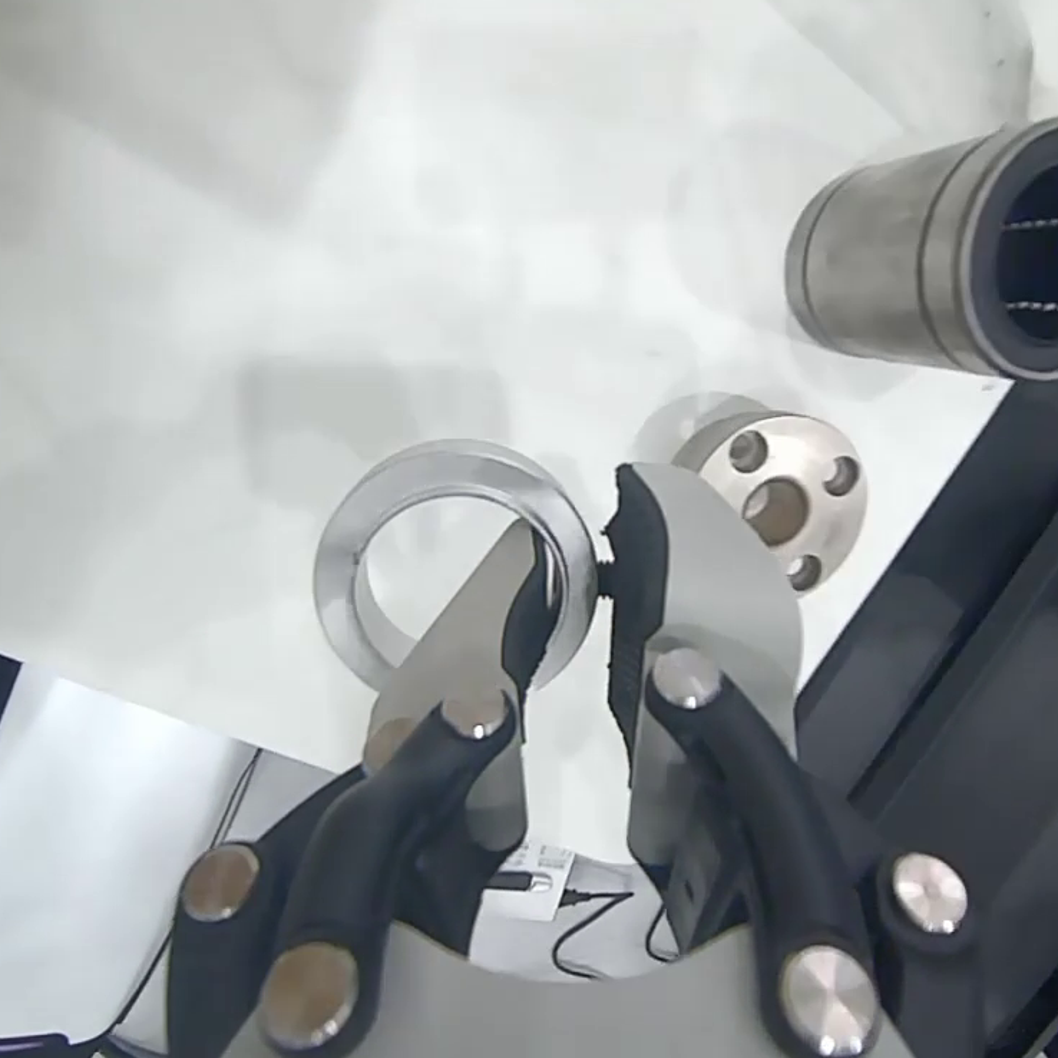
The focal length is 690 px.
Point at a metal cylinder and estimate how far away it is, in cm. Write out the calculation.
Location: (1057, 198)
Endpoints: (974, 141), (974, 372)
Apparent span = 372 - 141 = 231 px
Actual span ≈ 4.7 cm
Distance = focal length * actual span / apparent span = 690 * 4.7 / 231 = 14.0 cm
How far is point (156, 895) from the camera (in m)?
0.47
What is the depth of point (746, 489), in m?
0.19
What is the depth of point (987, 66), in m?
0.19
